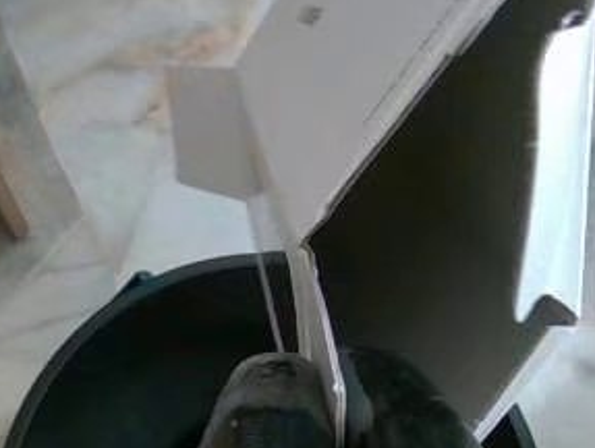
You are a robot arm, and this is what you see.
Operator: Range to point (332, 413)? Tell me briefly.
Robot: Depth: 78mm.
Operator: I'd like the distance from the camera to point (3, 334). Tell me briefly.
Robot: 741mm, roughly.
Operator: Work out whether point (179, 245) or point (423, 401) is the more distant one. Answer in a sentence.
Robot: It would be point (179, 245).
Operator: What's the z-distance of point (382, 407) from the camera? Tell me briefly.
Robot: 75mm or so.
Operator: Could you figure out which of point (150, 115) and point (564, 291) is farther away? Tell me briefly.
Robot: Probably point (150, 115).
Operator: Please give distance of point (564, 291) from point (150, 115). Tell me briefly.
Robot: Best guess: 773mm.
